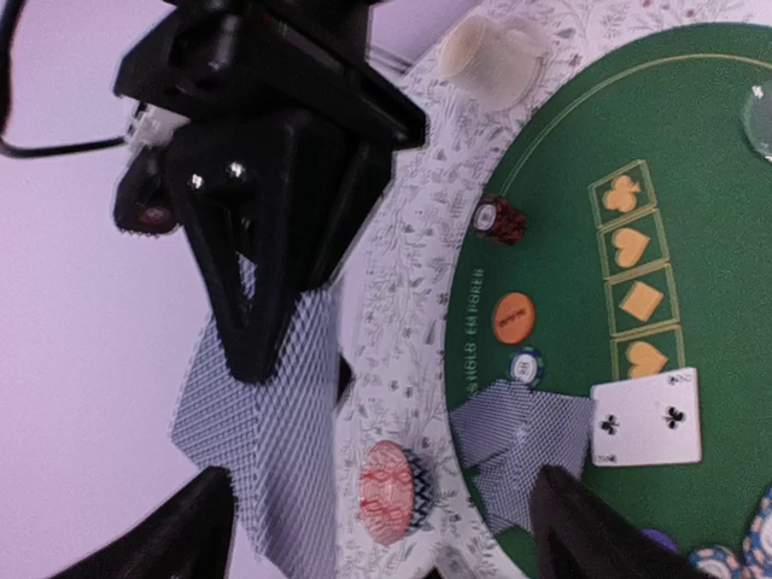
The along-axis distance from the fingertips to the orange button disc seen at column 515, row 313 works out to 26.0 cm.
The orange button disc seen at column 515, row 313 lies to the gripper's right.
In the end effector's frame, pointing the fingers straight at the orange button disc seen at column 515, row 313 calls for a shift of 12.2 cm to the right and 9.6 cm down.
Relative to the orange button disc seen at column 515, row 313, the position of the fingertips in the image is lower.
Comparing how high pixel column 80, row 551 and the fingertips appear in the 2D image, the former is lower.
